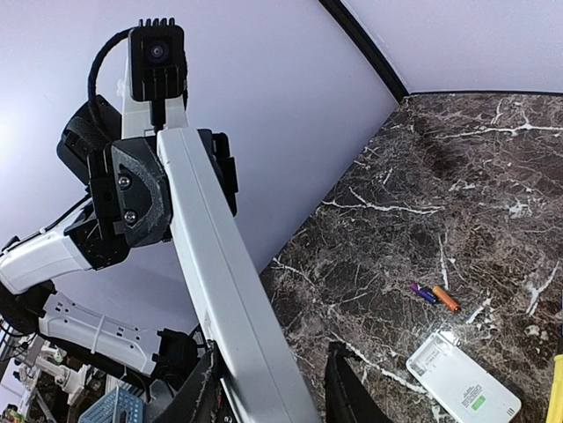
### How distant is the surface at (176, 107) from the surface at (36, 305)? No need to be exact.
0.39 m

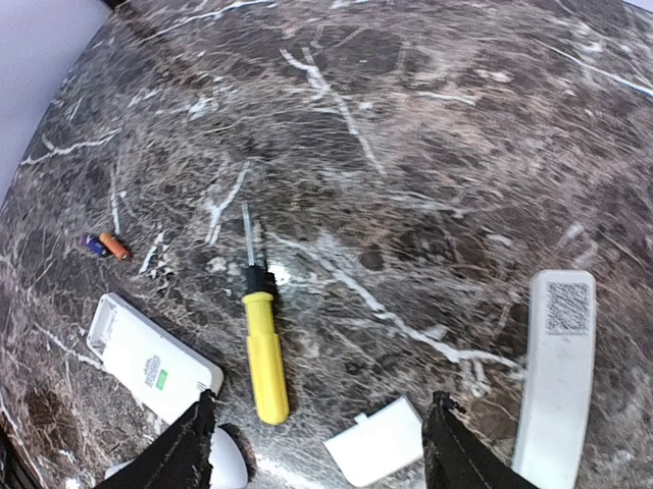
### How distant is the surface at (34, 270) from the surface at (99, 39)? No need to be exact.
0.41 m

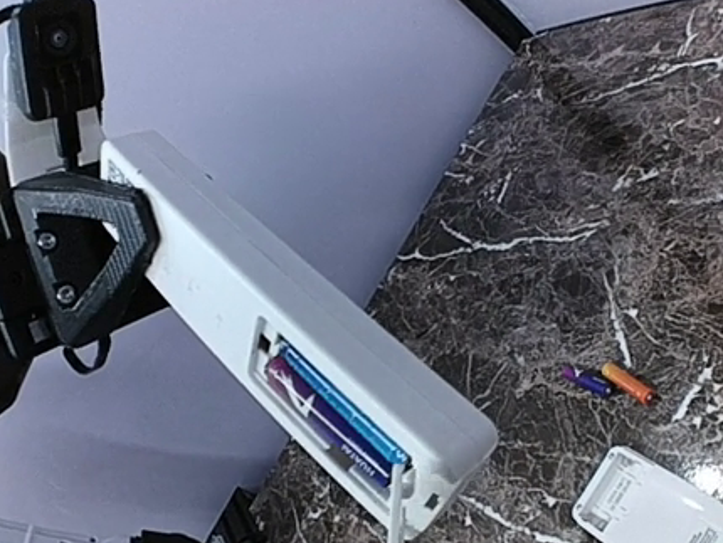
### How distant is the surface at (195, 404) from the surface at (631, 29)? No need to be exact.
0.65 m

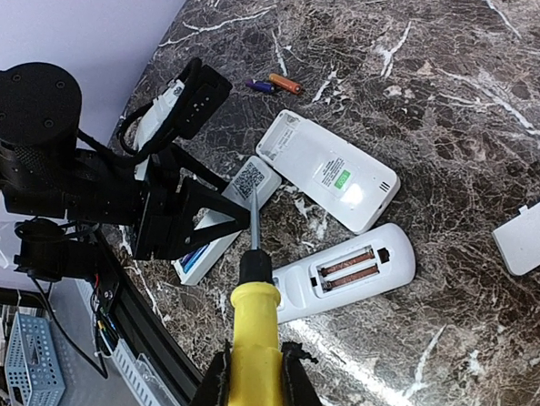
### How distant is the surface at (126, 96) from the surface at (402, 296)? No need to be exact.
0.63 m

